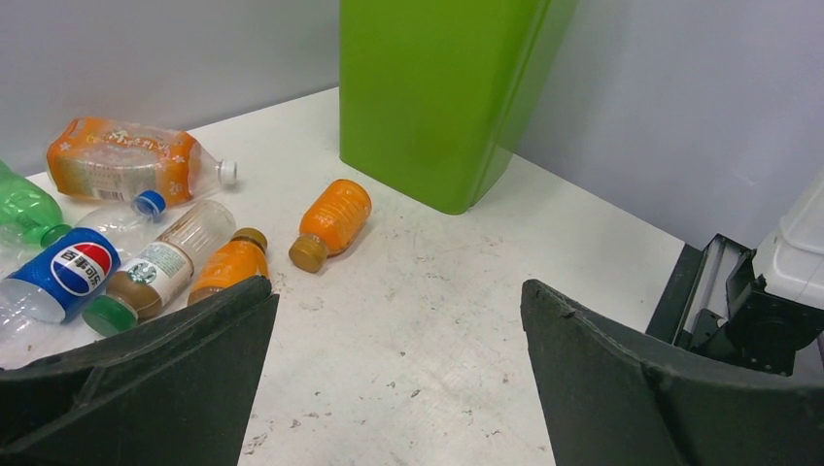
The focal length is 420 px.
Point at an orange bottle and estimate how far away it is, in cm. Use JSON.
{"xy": [333, 222], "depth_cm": 48.5}
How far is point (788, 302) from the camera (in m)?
0.369
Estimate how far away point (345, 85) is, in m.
0.583
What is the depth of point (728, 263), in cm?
64.3
